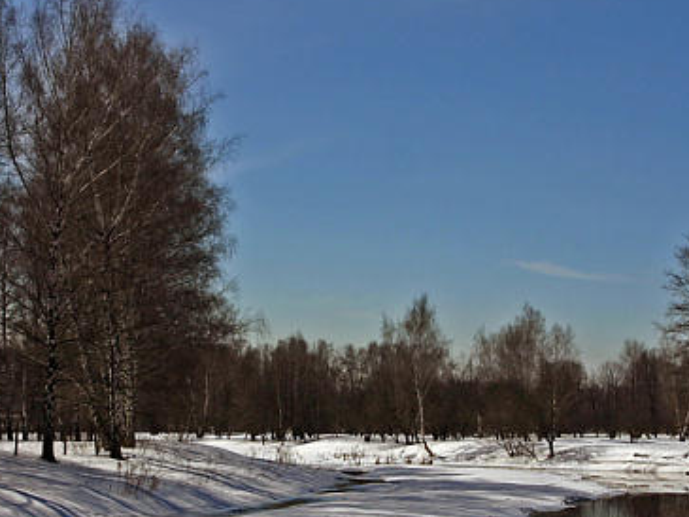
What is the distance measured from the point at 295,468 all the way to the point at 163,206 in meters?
10.5

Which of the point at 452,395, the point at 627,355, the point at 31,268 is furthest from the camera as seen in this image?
the point at 627,355

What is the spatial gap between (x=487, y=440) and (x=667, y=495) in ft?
79.5

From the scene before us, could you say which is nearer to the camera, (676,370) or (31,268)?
(31,268)

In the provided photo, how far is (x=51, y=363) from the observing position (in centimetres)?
2320

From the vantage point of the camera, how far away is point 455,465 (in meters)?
47.4

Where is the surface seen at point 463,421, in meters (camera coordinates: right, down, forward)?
(7.57, 10.39, 63.24)

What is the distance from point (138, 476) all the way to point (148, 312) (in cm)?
540

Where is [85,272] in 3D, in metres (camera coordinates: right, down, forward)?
(-6.40, 0.37, 25.19)

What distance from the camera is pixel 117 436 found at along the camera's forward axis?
25278 millimetres

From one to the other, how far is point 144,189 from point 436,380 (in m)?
36.5

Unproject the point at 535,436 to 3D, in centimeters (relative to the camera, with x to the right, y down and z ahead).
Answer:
(1117, 1045, 5803)

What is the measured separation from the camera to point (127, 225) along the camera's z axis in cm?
2605

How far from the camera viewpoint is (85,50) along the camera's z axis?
25.4 m

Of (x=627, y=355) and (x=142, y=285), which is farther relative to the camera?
(x=627, y=355)

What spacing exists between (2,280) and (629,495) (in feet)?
66.3

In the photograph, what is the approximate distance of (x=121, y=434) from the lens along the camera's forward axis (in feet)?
88.8

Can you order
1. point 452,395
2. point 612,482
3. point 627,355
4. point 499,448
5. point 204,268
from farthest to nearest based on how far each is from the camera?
point 627,355 > point 452,395 > point 499,448 > point 612,482 > point 204,268

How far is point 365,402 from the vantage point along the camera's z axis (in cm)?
6426

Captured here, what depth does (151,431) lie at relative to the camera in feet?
111

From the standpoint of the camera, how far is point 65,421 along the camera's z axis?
31.0m

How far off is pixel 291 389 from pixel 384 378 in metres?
11.7

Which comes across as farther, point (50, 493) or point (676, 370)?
point (676, 370)
